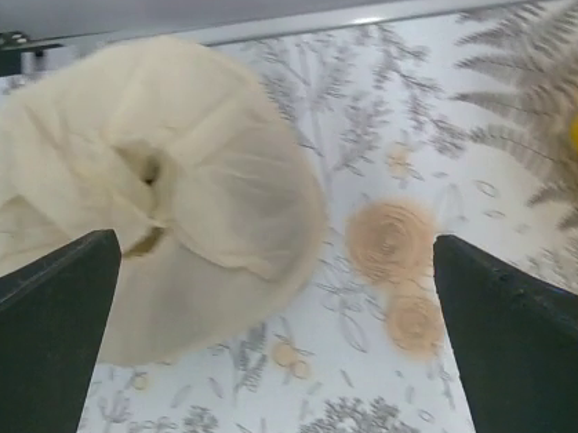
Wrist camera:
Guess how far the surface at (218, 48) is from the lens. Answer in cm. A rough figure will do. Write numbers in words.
Thirty centimetres.
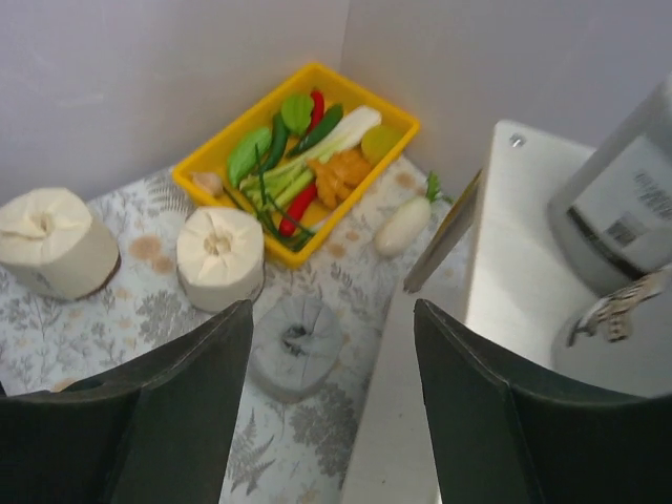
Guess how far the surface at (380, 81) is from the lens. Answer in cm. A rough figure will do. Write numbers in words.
Seventy-seven centimetres.
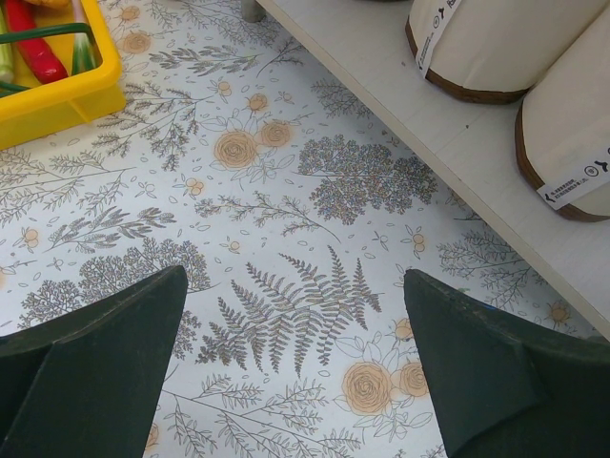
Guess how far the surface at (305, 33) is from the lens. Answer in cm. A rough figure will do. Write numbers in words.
Thirty-two centimetres.
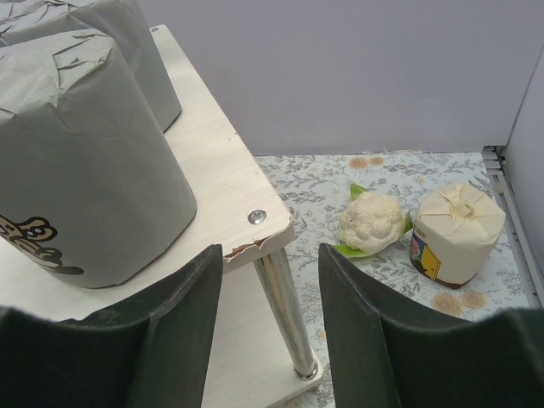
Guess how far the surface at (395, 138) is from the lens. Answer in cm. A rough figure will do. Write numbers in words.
Seventy-four centimetres.
